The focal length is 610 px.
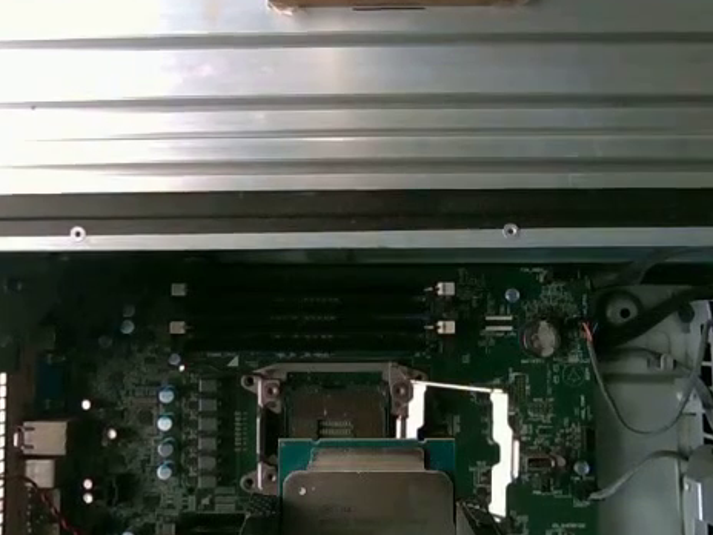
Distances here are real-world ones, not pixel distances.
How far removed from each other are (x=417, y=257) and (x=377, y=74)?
120mm

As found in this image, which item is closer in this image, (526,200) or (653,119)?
(526,200)

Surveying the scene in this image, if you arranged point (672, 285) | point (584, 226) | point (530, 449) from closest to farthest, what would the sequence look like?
point (584, 226) → point (530, 449) → point (672, 285)

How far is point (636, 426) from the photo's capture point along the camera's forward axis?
0.351 metres

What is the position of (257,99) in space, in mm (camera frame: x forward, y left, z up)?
(370, 61, 103)

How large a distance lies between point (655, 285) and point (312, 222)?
25.4 cm

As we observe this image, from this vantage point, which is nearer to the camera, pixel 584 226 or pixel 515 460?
pixel 584 226

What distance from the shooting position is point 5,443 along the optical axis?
293 mm

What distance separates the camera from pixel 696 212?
0.636ft

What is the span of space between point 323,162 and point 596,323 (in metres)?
0.186

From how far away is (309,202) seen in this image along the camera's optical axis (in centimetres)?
19.3

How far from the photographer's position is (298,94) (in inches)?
14.62

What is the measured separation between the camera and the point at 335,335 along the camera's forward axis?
33.5cm

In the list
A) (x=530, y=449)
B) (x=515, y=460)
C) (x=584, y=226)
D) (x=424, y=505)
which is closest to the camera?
(x=424, y=505)

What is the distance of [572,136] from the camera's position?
1.222 ft

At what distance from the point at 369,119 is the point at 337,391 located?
16.3 centimetres

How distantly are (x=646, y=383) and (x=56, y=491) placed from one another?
1.093 feet

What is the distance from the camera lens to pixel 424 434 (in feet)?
1.083

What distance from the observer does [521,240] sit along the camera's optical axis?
194 mm

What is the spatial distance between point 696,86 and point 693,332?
5.89 inches

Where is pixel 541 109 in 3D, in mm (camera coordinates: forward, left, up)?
(373, -112, 95)

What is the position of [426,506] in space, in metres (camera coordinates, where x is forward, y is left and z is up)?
(0.146, -0.017, -0.058)
